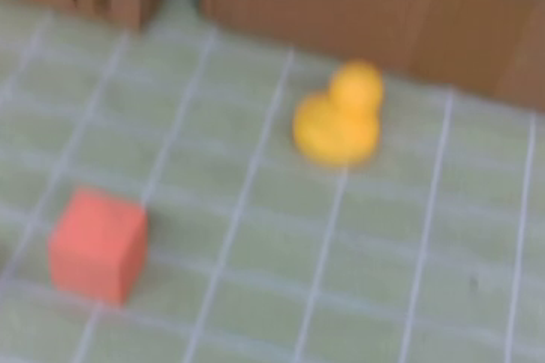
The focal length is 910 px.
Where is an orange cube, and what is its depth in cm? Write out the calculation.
Position in the image: (100, 246)
Edge pixels: (82, 295), (114, 198)
Apparent size = sqrt((114 - 82)^2 + (295 - 198)^2) = 102 px
Actual size: about 4.8 cm
Depth = focal length * actual size / apparent size = 910 * 4.8 / 102 = 42.8 cm
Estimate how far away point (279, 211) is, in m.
0.472
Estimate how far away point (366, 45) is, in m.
0.523
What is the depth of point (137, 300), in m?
0.434
